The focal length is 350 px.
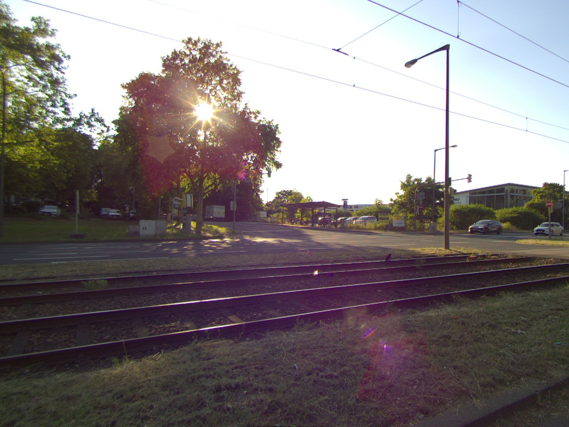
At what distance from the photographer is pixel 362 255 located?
13.5 m

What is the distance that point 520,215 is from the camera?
57.4m

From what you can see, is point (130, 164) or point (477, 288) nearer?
point (477, 288)

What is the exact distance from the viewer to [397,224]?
45.0 m

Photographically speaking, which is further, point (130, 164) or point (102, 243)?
point (130, 164)

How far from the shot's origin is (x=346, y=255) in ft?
43.3

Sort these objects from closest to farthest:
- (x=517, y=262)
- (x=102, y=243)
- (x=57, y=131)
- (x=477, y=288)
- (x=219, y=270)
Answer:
(x=477, y=288), (x=219, y=270), (x=517, y=262), (x=102, y=243), (x=57, y=131)

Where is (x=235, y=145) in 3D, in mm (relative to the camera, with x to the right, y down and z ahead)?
(-5267, -6950, 37489)

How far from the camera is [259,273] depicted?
9.70m

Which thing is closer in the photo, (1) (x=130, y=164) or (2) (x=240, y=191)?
(1) (x=130, y=164)

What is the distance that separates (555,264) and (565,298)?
25.1 ft

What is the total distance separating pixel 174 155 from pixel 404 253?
21.7 m

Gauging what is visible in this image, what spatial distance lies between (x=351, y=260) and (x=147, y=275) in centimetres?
665

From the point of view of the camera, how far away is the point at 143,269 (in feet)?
30.7

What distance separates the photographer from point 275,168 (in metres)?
49.0

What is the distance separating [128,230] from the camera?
26.3 m

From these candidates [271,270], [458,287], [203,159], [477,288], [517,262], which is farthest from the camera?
[203,159]

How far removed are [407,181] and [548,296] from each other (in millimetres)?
44519

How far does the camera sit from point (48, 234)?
24.1 meters

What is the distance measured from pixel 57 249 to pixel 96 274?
8.90m

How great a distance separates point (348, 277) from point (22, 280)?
24.0 feet

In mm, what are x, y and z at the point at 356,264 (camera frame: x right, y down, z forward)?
(2466, 1671, 11997)

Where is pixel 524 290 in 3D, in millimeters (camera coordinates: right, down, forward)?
(4680, 1434, 6815)
